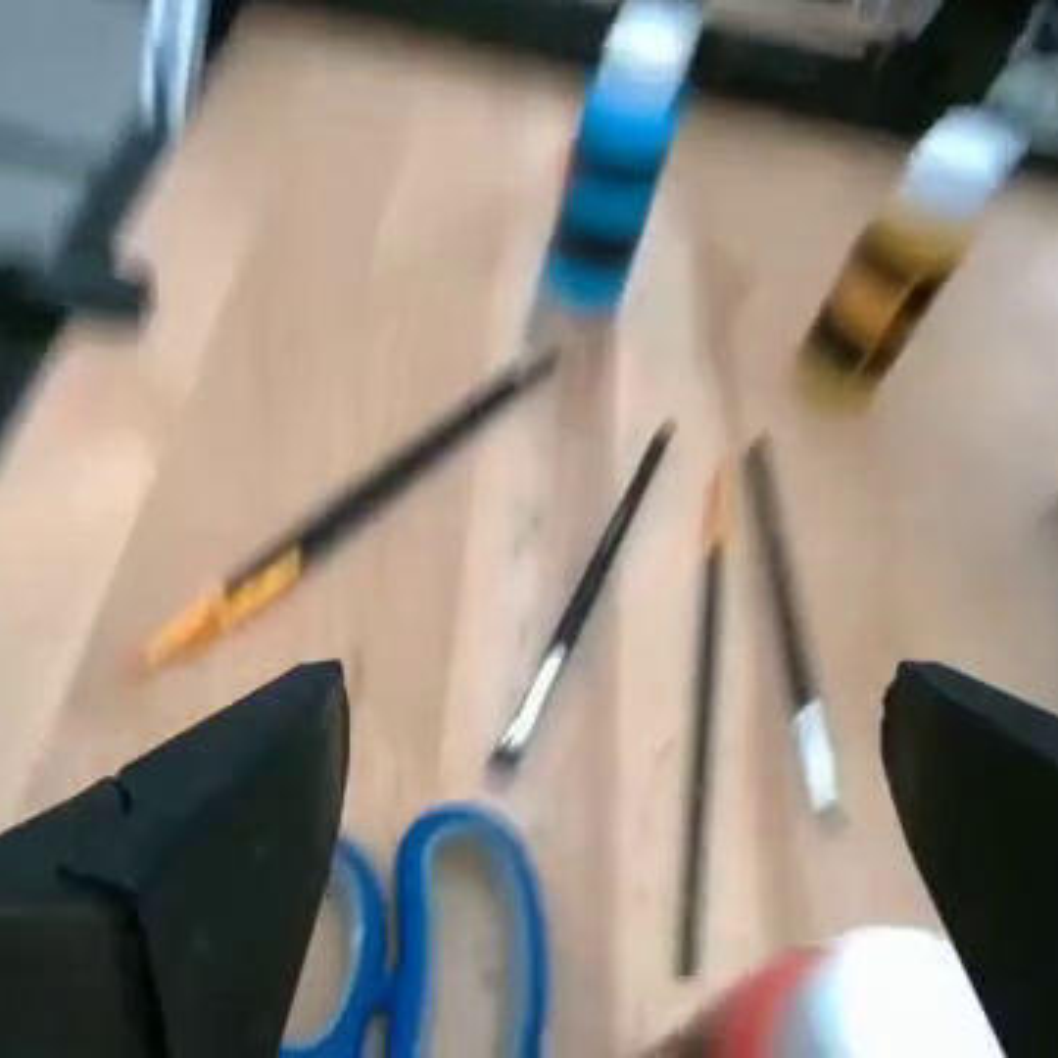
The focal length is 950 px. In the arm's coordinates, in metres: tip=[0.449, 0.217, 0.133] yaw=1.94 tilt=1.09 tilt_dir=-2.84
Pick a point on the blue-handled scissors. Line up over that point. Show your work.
Blue-handled scissors: at (427, 927)
Going straight down, the gripper lands at: (493, 1014)
Offset right in the picture: about -0.016 m
Offset up in the picture: about 0.017 m
Picture right, in the arm's axes = (cos(yaw), sin(yaw)) = (cos(1.94), sin(1.94)) = (-0.361, 0.933)
Picture up, in the arm's axes = (-sin(yaw), cos(yaw)) = (-0.933, -0.361)
Move = offset right * picture right + offset up * picture up = -0.016 * (-0.361, 0.933) + 0.017 * (-0.933, -0.361) = (-0.010, -0.021) m
Goal = tip + move = (0.449, 0.217) + (-0.010, -0.021) = (0.439, 0.196) m
Distance to move = sqrt((-0.010)^2 + (-0.021)^2) = 0.023 m
Lined up to begin with (within 0.02 m)? 0.023 >= 0.02, so no
